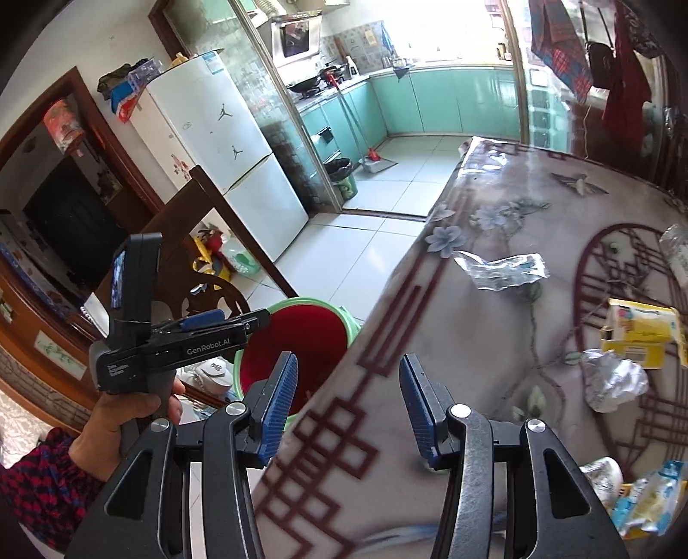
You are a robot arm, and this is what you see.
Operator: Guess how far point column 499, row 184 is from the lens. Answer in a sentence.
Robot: The scene depth at point column 499, row 184 is 39.2 cm.
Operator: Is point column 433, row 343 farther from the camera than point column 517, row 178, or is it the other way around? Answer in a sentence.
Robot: Comparing how far point column 433, row 343 and point column 517, row 178 are from the camera, the farther is point column 517, row 178.
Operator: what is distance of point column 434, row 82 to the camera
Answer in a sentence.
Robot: The range from the camera to point column 434, row 82 is 175.8 cm.
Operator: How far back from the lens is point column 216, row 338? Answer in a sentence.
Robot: In camera coordinates, point column 216, row 338 has a depth of 17.6 cm.
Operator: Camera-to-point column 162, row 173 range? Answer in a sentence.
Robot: Point column 162, row 173 appears at a camera distance of 139.0 cm.
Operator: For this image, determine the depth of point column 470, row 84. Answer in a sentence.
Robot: The camera sees point column 470, row 84 at a depth of 159.1 cm.
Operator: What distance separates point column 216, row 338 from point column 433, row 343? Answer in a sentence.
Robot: distance from point column 216, row 338 to point column 433, row 343 is roughly 21.5 cm
